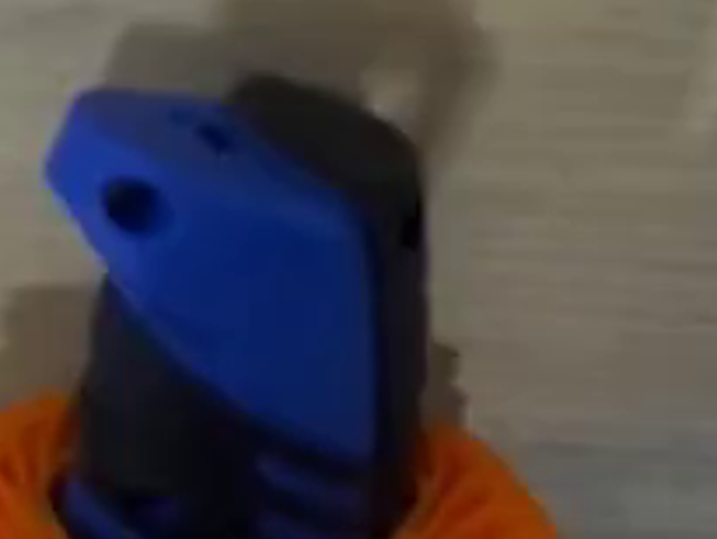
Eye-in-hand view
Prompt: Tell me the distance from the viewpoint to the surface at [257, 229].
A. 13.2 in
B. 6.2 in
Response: B.

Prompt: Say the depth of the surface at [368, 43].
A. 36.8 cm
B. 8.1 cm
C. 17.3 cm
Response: C.

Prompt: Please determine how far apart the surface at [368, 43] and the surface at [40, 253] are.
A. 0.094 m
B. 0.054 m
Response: B.

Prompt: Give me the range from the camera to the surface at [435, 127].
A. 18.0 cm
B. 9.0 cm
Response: A.

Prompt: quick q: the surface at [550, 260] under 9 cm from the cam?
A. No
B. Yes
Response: A.

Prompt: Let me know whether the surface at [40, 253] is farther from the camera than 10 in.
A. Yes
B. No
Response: B.

